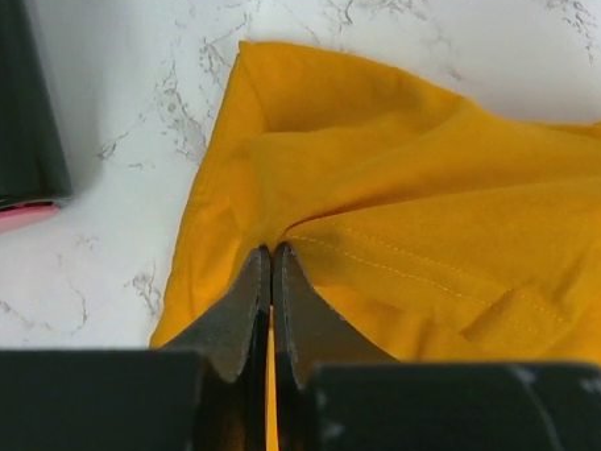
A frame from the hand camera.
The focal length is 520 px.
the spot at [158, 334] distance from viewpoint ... 26 centimeters.
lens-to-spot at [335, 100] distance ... 23 centimeters.
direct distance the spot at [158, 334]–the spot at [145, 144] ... 10 centimeters.
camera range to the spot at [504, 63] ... 24 centimeters.
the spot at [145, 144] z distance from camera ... 27 centimeters.
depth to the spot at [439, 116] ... 22 centimeters.
